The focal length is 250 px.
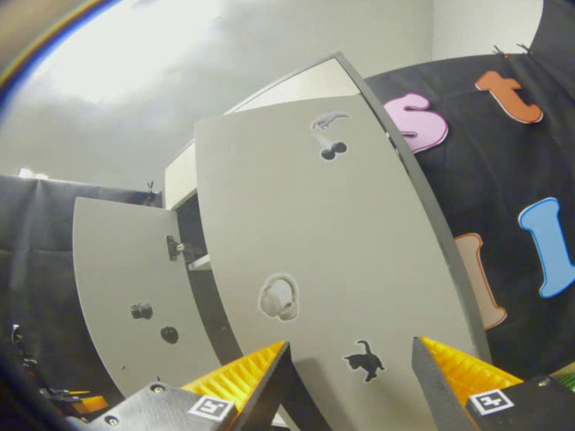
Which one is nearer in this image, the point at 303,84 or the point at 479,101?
the point at 303,84

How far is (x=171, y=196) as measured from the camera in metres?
0.55

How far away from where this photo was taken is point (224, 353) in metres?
0.44

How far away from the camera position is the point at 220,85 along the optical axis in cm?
163.3

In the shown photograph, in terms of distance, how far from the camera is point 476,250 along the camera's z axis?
0.49m

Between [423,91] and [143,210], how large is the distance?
0.87 metres

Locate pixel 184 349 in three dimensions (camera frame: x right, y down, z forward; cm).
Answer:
(-21.5, 27.2, 37.8)

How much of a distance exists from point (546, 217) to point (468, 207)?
0.825 ft

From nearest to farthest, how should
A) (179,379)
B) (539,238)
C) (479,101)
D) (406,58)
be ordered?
(179,379)
(539,238)
(479,101)
(406,58)

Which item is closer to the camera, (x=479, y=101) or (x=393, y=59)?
(x=479, y=101)

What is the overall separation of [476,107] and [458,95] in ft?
0.25

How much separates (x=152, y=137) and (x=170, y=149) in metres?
0.24

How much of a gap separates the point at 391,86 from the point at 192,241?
2.642 ft

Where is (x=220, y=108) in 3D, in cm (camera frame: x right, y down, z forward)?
(-60.5, -100.0, 183.2)

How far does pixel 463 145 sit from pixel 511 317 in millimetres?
582

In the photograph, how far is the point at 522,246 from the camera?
42.1cm

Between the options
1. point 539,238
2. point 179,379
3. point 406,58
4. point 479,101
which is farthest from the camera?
point 406,58

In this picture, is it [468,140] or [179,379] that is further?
[468,140]

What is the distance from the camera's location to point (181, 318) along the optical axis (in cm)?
41.7

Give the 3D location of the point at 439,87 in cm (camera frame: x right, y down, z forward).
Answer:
(45.5, -50.3, 59.7)

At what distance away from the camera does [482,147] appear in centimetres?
51.0

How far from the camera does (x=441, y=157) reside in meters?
0.57

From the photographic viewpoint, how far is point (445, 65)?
0.60 meters
